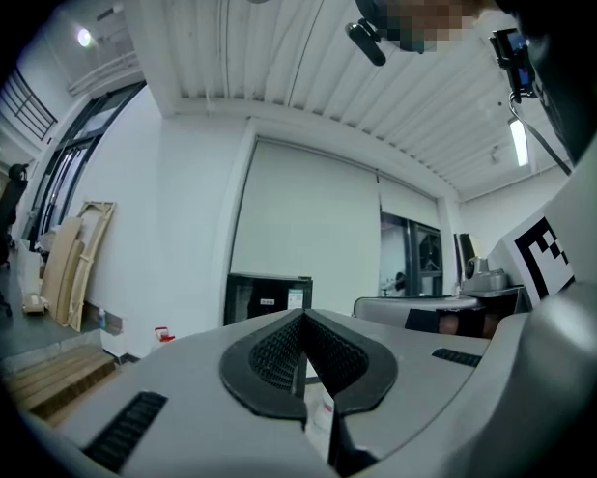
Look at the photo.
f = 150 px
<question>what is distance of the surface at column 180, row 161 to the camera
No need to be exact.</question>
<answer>About 4 ft.</answer>
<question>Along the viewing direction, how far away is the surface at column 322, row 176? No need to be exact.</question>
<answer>About 6 ft.</answer>
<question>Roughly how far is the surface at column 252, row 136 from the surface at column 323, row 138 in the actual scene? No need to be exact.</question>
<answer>About 3 ft.</answer>
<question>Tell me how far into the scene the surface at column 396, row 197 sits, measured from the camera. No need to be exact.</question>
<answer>About 7 ft.</answer>
